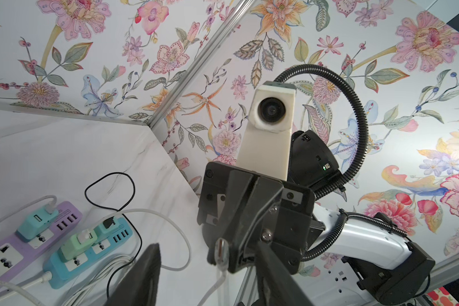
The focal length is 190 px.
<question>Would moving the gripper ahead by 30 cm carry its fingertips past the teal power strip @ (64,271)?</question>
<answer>Yes</answer>
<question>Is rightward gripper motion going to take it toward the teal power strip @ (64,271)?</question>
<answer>No</answer>
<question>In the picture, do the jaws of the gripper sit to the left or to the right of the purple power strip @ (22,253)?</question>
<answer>Right</answer>
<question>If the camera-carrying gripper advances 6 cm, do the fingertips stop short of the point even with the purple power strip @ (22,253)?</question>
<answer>Yes</answer>
